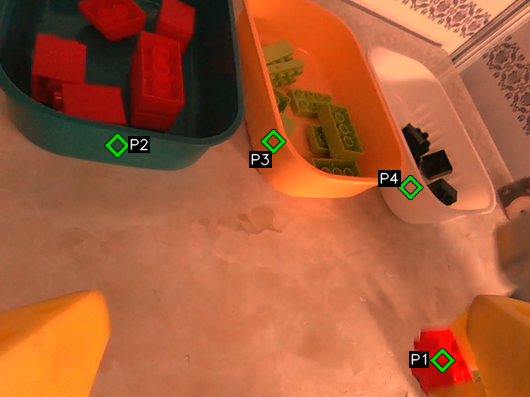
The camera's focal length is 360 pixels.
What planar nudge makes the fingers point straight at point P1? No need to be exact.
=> 9 cm to the right, 12 cm down
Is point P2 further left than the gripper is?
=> yep
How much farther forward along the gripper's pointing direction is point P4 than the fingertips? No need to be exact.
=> roughly 28 cm
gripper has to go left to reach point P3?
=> yep
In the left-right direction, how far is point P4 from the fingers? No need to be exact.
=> 13 cm to the right
